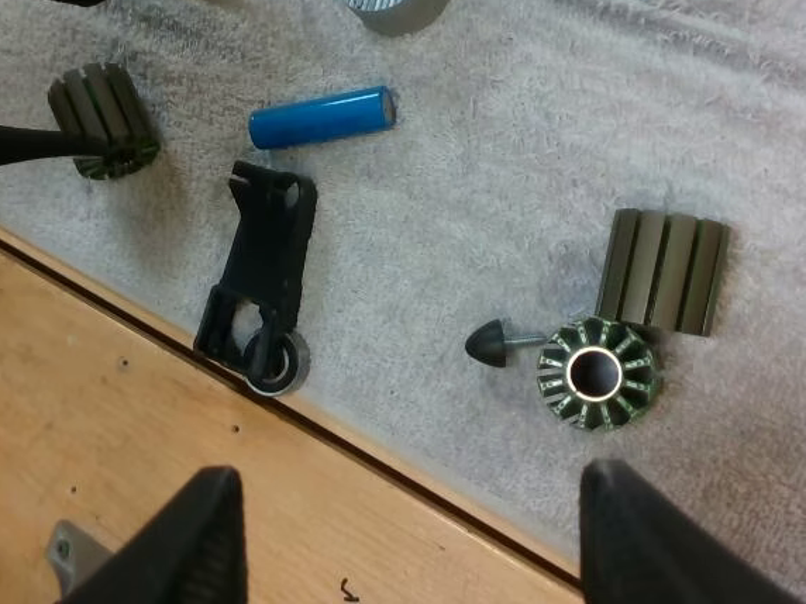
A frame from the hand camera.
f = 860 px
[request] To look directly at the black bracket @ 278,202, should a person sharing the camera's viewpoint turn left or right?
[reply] left
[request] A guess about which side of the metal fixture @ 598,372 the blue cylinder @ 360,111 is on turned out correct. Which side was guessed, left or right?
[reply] left
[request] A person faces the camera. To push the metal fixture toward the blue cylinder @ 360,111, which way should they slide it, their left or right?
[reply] right
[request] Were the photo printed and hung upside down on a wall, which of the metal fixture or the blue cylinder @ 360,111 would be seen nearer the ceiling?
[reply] the metal fixture
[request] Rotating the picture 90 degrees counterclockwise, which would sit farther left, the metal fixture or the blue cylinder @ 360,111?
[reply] the blue cylinder
